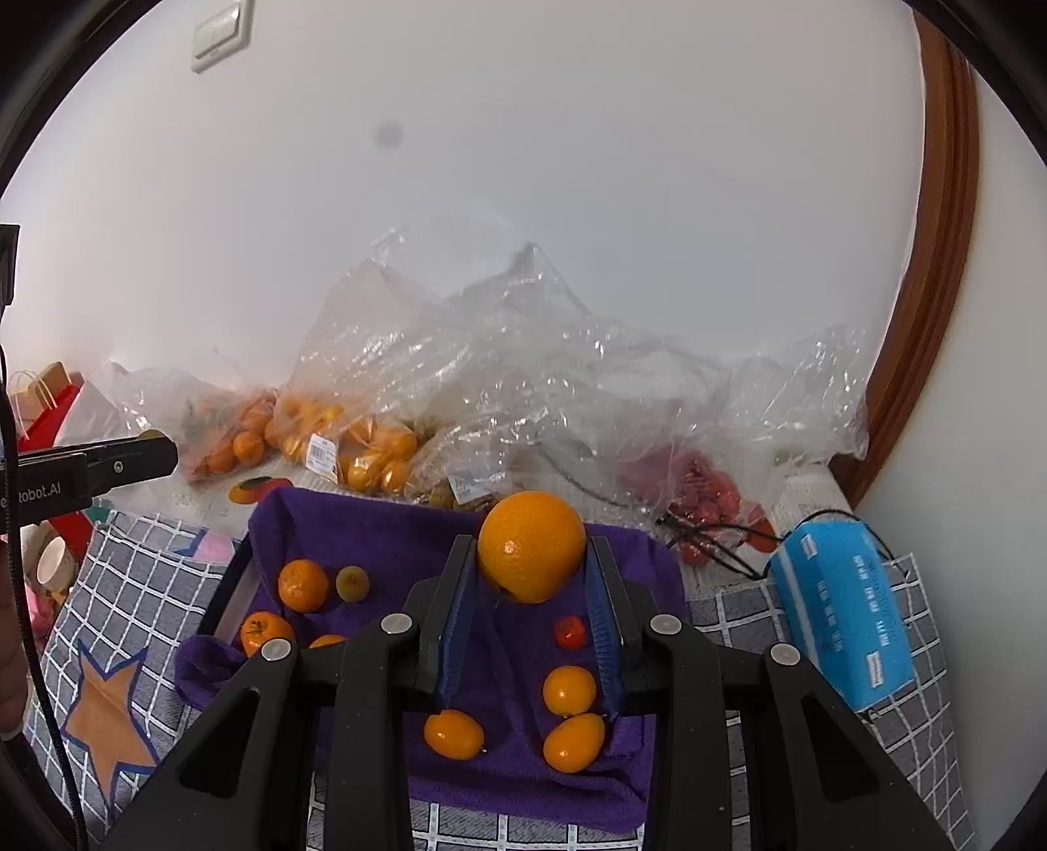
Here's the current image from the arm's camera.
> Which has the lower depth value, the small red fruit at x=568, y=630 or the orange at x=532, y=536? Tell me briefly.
That would be the orange.
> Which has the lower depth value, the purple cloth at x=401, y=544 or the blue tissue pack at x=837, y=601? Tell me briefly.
That would be the blue tissue pack.
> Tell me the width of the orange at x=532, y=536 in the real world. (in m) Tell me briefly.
About 0.030 meters.
